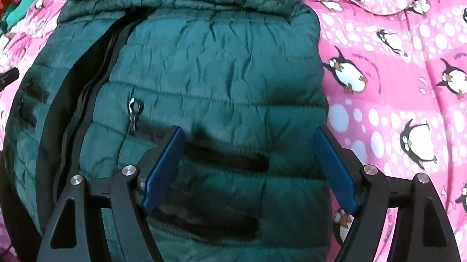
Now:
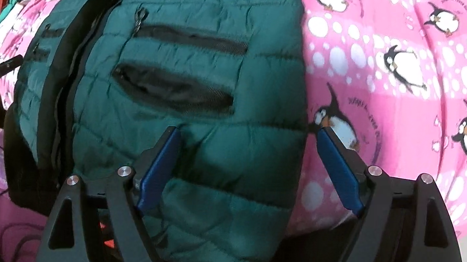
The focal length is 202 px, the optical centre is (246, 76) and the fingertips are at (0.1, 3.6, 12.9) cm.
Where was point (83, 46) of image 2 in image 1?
[73, 131]
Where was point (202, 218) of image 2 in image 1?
out of view
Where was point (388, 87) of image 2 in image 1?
[402, 170]
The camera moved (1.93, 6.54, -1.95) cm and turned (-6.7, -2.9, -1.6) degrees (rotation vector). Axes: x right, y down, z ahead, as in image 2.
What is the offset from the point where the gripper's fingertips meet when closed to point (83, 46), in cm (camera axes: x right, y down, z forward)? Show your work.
In image 1: (73, 131)
Lens distortion: too large to triangulate
Estimated depth: about 16.8 cm
Right of the camera: about -18.0 cm
Down from the camera: about -3.3 cm
Offset = (right, down, depth) - fingertips = (-18.0, -3.3, 16.8) - (0.1, 3.6, 12.9) = (-18.1, -6.9, 3.9) cm
Between the fingers? no
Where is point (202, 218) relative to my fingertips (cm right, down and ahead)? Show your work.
In image 1: out of view, so can't triangulate
Estimated depth: about 10.0 cm
Right of the camera: about -2.7 cm
Down from the camera: about 8.8 cm
Offset = (right, down, depth) - fingertips = (-2.7, 8.8, 10.0) - (0.1, 3.6, 12.9) = (-2.8, 5.2, -2.9) cm
Between the fingers? no
